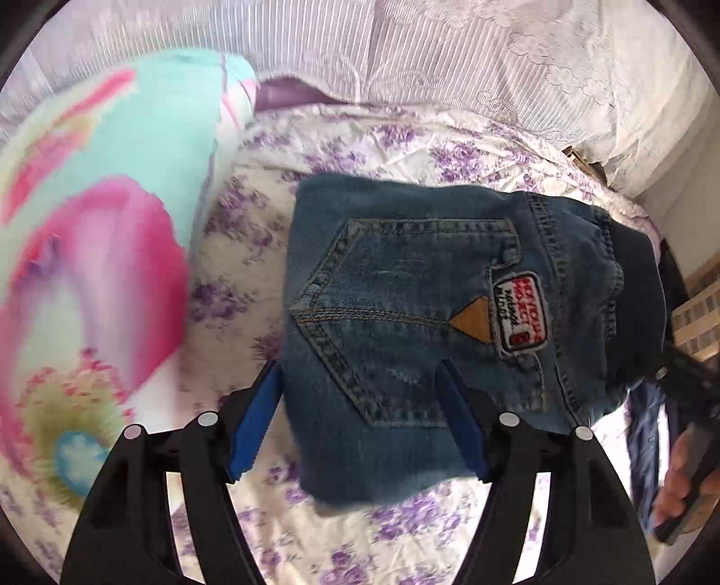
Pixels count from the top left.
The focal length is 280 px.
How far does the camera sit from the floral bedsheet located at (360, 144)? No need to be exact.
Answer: about 11 in
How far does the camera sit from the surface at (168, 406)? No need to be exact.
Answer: about 6 in
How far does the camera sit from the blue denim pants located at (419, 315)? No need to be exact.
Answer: about 5 in
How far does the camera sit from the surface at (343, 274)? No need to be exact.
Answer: about 5 in
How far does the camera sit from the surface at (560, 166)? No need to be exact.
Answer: about 13 in
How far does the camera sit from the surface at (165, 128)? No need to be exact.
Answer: about 6 in
